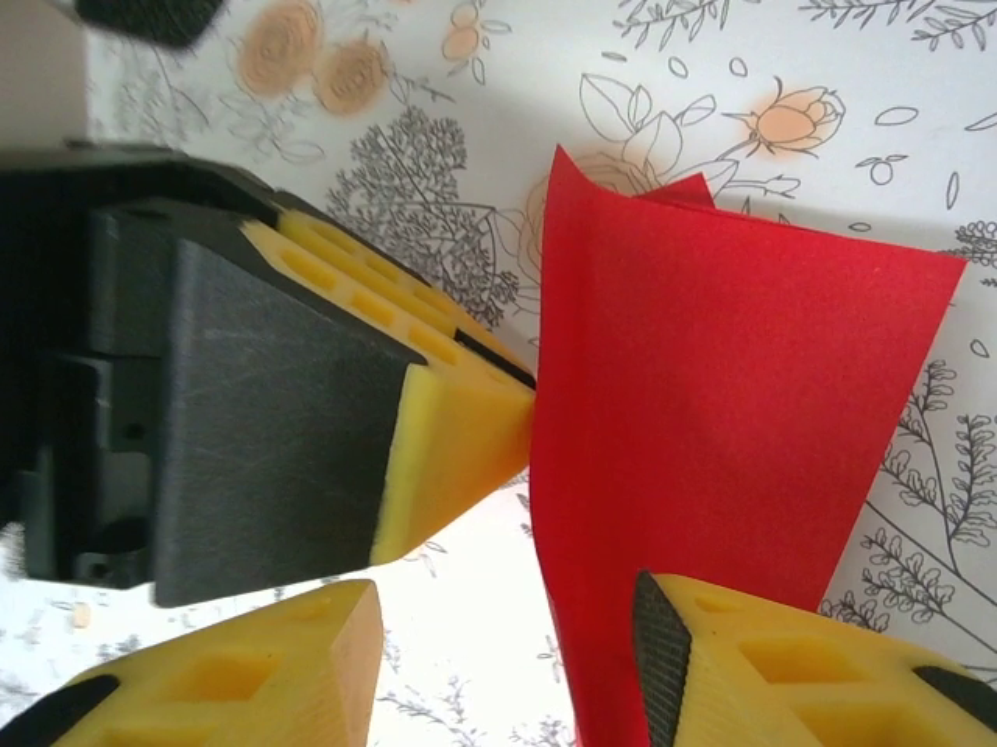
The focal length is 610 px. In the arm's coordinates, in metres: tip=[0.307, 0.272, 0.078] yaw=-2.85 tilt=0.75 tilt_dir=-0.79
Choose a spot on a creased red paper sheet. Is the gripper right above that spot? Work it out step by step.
Creased red paper sheet: pixel (732, 358)
Where the gripper would land: (599, 568)
Error right in the image ≈ 0.033 m
Error up in the image ≈ 0.045 m
Image right, in the arm's axes = (cos(yaw), sin(yaw)) = (cos(-2.85), sin(-2.85)) = (-0.958, -0.287)
Image up, in the arm's axes = (-sin(yaw), cos(yaw)) = (0.287, -0.958)
Move = error right × image right + error up × image up = 0.033 × (-0.958, -0.287) + 0.045 × (0.287, -0.958) = (-0.019, -0.053) m
Goal = tip + move = (0.307, 0.272) + (-0.019, -0.053) = (0.288, 0.219) m
Distance to move = √((-0.019)² + (-0.053)²) = 0.056 m
Lined up (within 0.02 m)? 0.056 ≥ 0.02, so no
